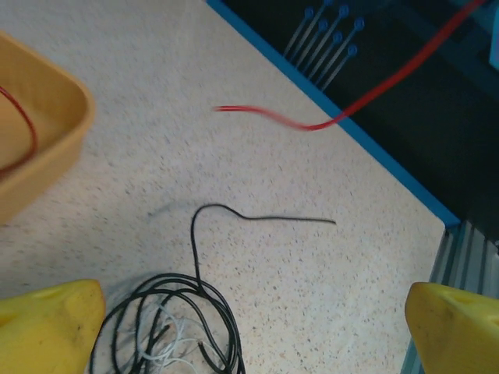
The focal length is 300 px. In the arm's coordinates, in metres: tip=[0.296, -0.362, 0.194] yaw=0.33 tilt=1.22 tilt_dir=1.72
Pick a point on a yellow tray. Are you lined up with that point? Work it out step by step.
Yellow tray: at (58, 103)
Spot straight below the gripper: below the image
Gap right in the image: about -0.138 m
Gap up in the image: about 0.208 m
Image right, in the arm's axes = (cos(yaw), sin(yaw)) = (cos(0.33), sin(0.33)) = (0.946, 0.324)
Image up, in the arm's axes = (-sin(yaw), cos(yaw)) = (-0.324, 0.946)
Move = gap right * image right + gap up * image up = -0.138 * (0.946, 0.324) + 0.208 * (-0.324, 0.946) = (-0.198, 0.152) m
Goal = tip + move = (0.296, -0.362) + (-0.198, 0.152) = (0.098, -0.210) m
Distance to move = sqrt((-0.198)^2 + 0.152^2) = 0.250 m
Lined up (within 0.02 m)? 0.250 >= 0.02, so no
